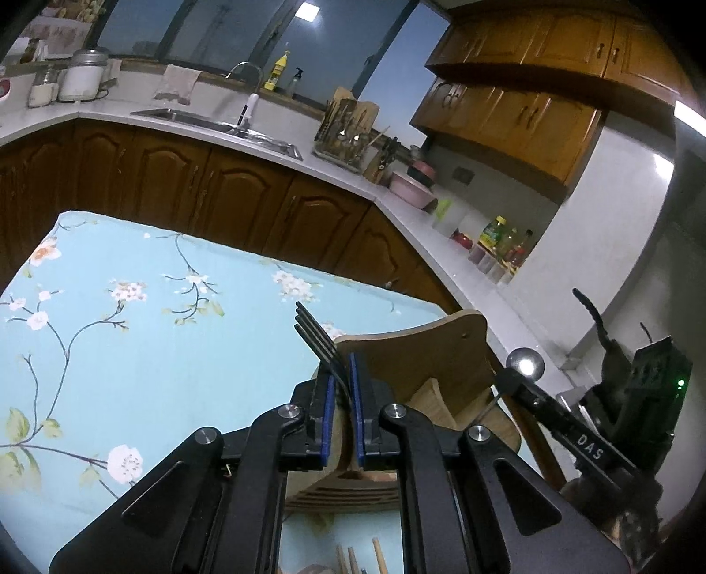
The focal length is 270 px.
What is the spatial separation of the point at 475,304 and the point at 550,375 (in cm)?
28.5

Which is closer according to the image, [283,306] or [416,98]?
[283,306]

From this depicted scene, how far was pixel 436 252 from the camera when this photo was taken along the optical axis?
824 mm

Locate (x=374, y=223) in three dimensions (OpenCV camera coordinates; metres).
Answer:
(0.144, -0.278, 1.106)

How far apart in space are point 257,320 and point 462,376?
236mm

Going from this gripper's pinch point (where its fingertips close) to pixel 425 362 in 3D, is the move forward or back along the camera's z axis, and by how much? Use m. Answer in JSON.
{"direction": "forward", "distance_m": 0.023}

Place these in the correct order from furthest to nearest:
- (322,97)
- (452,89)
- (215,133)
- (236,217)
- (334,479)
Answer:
(322,97) > (452,89) > (236,217) > (215,133) > (334,479)

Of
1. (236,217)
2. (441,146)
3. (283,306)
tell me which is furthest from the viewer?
(441,146)

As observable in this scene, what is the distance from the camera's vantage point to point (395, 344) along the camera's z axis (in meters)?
0.143

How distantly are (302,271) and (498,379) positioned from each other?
0.339m

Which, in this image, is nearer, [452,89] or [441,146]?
[452,89]

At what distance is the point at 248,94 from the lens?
1138mm

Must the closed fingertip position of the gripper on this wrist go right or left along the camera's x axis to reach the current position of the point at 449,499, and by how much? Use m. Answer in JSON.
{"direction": "right", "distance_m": 0.024}

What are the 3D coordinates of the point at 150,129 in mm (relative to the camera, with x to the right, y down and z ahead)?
(-722, -612, 712)

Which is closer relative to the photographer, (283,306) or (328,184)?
(283,306)

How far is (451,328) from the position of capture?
14.4 centimetres

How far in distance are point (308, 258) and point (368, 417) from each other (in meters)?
1.209

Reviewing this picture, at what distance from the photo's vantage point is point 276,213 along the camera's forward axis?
108.9 cm

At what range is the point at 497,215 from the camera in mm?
1142

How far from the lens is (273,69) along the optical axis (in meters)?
1.103

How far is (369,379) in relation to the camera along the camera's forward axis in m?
0.097

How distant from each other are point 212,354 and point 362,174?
4.933 feet

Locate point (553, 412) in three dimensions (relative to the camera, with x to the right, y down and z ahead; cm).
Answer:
(13.6, 7.7, 12.0)

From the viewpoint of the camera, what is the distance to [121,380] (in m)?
0.170

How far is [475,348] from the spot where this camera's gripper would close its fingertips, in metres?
0.091

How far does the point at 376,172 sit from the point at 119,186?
1309mm

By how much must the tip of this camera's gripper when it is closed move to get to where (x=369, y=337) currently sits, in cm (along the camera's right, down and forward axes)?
(1.6, -0.9, 1.2)
